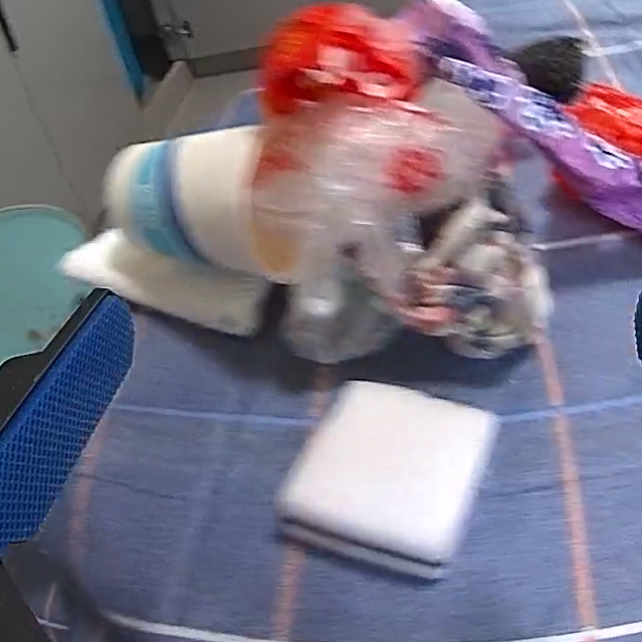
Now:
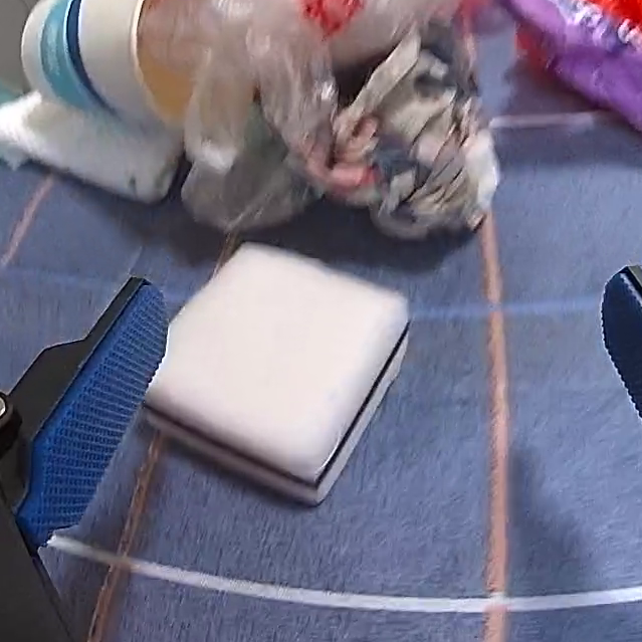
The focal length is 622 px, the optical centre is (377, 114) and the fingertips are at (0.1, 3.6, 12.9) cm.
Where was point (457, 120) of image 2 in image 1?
[515, 256]
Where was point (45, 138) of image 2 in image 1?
[133, 279]
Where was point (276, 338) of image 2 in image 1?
[396, 457]
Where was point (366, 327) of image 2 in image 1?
[465, 440]
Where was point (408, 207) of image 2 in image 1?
[482, 336]
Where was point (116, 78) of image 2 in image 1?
[215, 237]
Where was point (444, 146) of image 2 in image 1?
[508, 281]
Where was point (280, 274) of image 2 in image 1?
[388, 404]
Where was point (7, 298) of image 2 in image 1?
[121, 431]
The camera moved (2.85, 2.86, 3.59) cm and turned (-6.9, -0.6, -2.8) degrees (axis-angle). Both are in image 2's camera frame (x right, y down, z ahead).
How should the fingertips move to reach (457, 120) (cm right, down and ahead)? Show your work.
In image 1: (515, 256)
Lens distortion: too large to triangulate
Depth ≈ 21.0 cm
Right of the camera = (x − centre x) × depth ÷ focal length = (457 − 377) × 21.0 ÷ 622 = 2.7 cm
Down from the camera = (y − centre y) × depth ÷ focal length = (120 − 114) × 21.0 ÷ 622 = 0.2 cm
From the fingertips = (right, down, depth) − fingertips = (2.7, 0.2, 21.0) − (0.1, 3.6, 12.9) = (2.6, -3.4, 8.1) cm
Is that point where the fingertips would close? no
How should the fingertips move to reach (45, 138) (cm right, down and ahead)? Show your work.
In image 1: (133, 279)
Lens distortion: too large to triangulate
Depth ≈ 24.0 cm
Right of the camera ≈ -14.3 cm
Down from the camera ≈ 1.0 cm
From the fingertips = (right, down, depth) − fingertips = (-14.3, 1.0, 24.0) − (0.1, 3.6, 12.9) = (-14.4, -2.6, 11.1) cm
Is that point where the fingertips would close? no
